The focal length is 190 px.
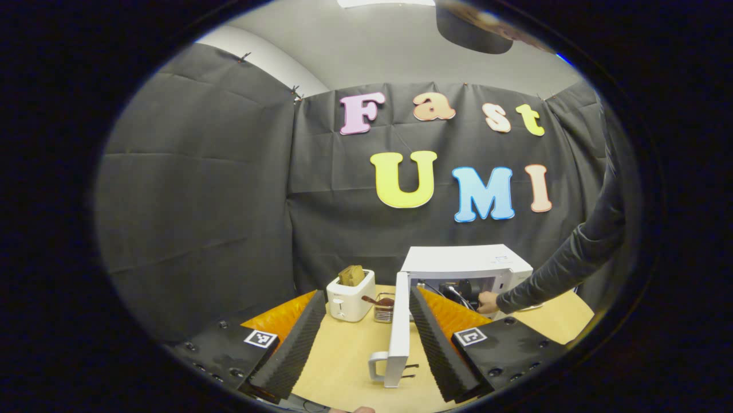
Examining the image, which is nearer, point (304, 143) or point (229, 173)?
point (229, 173)

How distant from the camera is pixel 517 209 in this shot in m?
0.787

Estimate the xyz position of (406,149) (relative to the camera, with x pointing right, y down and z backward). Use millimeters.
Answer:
(216, -381, -955)

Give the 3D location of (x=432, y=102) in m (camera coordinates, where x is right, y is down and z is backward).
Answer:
(0.408, -0.762, -0.911)

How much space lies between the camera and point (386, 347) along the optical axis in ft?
1.410

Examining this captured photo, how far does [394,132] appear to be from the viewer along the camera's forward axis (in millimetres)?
970

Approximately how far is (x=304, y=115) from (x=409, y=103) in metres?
0.699

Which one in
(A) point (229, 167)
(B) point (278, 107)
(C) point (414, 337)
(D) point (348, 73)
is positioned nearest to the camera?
(C) point (414, 337)

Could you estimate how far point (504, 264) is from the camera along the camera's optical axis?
0.450 metres

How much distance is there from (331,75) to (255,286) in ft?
10.034

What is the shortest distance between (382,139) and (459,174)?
48.4cm

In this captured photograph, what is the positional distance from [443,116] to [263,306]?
5.167 ft

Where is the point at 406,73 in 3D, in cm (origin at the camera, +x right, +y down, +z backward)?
(52.9, -212.0, -178.5)

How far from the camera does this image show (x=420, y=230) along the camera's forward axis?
3.010 ft

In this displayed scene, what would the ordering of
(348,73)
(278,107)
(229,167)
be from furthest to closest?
(348,73)
(278,107)
(229,167)

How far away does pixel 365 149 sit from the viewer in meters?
0.991

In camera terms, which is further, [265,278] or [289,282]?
[289,282]

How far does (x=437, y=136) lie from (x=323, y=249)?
981 mm

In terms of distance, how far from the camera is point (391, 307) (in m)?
0.565

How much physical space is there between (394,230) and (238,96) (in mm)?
1190

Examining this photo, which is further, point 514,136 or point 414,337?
point 514,136

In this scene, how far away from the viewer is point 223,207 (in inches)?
23.93

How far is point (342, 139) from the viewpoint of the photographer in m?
1.019
